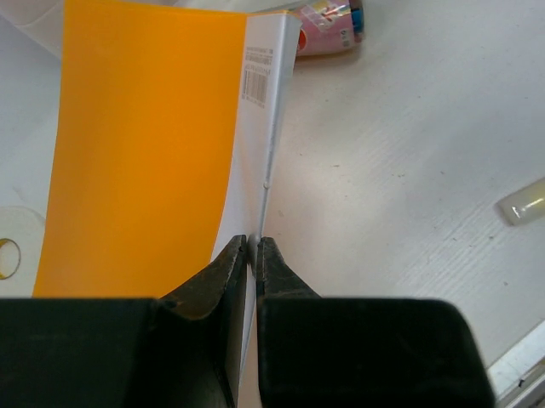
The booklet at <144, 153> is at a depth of 21.3 cm.
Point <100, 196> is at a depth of 22.5 cm.
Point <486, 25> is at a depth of 29.9 cm.
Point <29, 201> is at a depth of 35.3 cm.
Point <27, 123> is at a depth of 36.9 cm.
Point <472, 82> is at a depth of 29.4 cm.
